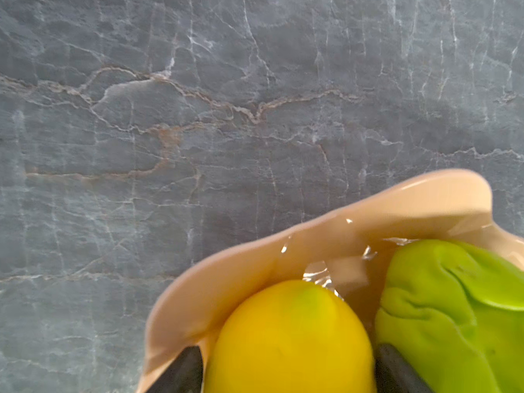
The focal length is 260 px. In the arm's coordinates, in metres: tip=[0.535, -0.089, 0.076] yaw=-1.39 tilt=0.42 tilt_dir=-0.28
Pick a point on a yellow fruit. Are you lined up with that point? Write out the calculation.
Yellow fruit: at (290, 386)
Spot straight below the gripper: (280, 364)
Offset right in the image ≈ -0.001 m
Offset up in the image ≈ 0.006 m (measured parallel to the ground, though from here the point appears below the landing spot)
Image right, in the arm's axes = (cos(yaw), sin(yaw)) = (cos(-1.39), sin(-1.39)) = (0.180, -0.984)
Image up, in the arm's axes = (-sin(yaw), cos(yaw)) = (0.984, 0.180)
Move = offset right · image right + offset up · image up = -0.001 · (0.180, -0.984) + 0.006 · (0.984, 0.180) = (0.006, 0.002) m
Goal = tip + move = (0.535, -0.089) + (0.006, 0.002) = (0.541, -0.087) m
Length of the move = √(0.006² + 0.002²) = 0.006 m
Lined up (within 0.02 m)? 0.006 < 0.02, so yes
